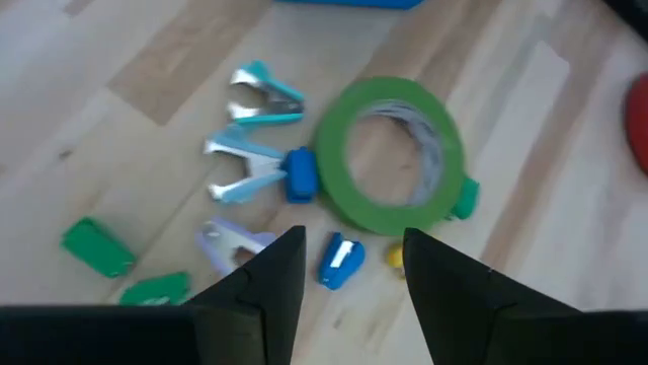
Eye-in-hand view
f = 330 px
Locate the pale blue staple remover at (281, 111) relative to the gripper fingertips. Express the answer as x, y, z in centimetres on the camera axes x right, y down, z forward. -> [-4.2, -7.2, 12.9]
